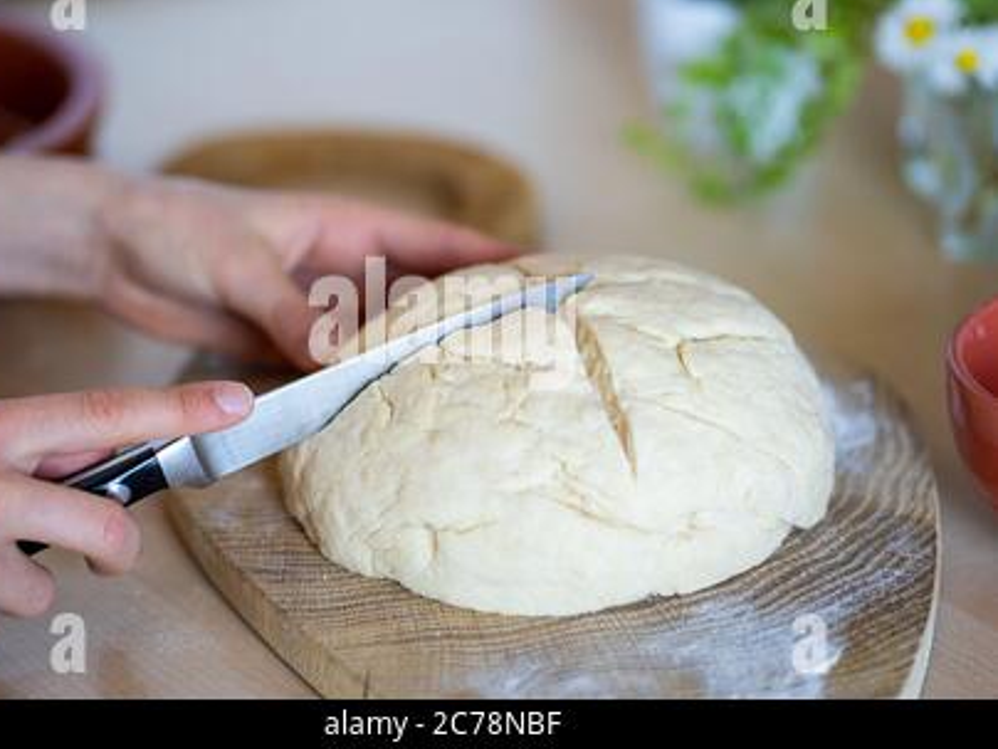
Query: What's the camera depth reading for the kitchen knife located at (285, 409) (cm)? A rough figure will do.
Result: About 73 cm.
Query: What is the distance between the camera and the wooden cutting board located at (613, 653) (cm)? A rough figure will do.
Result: About 69 cm.
